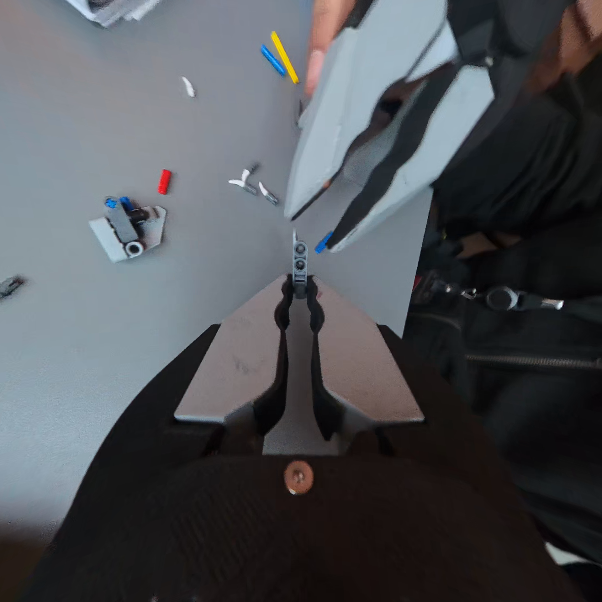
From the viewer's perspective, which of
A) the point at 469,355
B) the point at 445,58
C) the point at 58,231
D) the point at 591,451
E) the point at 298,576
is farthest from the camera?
the point at 469,355

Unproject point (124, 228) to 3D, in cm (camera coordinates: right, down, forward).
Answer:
(-9.4, -3.8, 13.4)

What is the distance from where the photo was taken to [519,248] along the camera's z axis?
0.998 feet

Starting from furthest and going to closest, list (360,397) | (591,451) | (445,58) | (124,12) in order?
(591,451), (124,12), (445,58), (360,397)

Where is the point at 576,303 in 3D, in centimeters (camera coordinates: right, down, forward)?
(26.7, 0.2, 24.5)

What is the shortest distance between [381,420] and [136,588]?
0.054 m

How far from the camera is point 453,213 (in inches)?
14.31

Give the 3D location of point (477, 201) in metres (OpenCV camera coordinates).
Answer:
(0.232, -0.131, 0.331)

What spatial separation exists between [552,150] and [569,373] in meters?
0.241

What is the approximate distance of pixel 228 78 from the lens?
0.188 metres

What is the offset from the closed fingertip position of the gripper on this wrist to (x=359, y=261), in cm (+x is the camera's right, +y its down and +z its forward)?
(5.4, -2.1, 7.9)

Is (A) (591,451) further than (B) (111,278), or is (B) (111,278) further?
(A) (591,451)

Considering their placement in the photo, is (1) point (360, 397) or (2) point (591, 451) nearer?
(1) point (360, 397)

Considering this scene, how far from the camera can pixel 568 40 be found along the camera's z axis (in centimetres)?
300.0

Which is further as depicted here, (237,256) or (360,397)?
(237,256)

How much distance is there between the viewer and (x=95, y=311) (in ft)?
0.445

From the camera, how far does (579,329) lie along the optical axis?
0.805 feet

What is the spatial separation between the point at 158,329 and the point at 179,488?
119mm

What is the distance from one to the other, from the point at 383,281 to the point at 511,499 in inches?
8.08

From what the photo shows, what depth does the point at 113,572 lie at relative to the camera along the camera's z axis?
0.039 metres

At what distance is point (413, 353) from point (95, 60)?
23.2 centimetres

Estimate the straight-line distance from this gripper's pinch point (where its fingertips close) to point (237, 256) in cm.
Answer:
5.3

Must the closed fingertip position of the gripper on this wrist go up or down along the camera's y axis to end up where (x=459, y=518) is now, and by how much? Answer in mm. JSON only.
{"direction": "down", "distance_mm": 53}

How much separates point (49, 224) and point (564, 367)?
0.412m

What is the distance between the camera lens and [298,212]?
10.8cm

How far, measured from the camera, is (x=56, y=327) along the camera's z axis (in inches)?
5.02

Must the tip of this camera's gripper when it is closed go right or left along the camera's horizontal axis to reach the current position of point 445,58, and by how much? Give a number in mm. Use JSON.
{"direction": "right", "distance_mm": 63}
